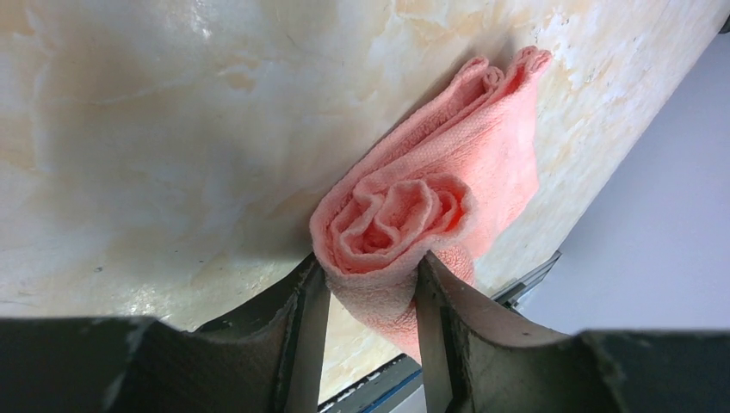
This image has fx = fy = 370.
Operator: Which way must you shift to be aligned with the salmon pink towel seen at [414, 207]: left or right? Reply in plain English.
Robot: To bring the tool in line with the salmon pink towel, nudge it right.
